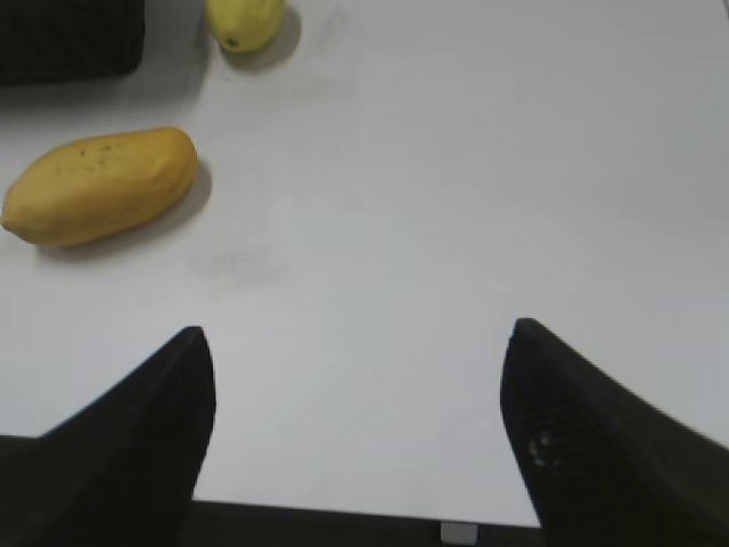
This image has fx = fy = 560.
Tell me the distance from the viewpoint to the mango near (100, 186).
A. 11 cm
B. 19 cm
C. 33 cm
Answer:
C
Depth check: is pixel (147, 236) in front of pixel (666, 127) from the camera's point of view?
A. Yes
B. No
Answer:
A
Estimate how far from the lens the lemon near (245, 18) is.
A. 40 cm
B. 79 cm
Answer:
A
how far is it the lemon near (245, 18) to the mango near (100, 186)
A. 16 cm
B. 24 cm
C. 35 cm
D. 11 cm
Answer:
A
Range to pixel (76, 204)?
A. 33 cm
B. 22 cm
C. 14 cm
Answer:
A
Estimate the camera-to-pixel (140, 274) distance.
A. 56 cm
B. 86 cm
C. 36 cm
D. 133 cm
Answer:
C
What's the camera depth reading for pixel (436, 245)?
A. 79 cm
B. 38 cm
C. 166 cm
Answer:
B
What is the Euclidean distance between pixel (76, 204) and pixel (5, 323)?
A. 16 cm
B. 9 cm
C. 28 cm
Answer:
B
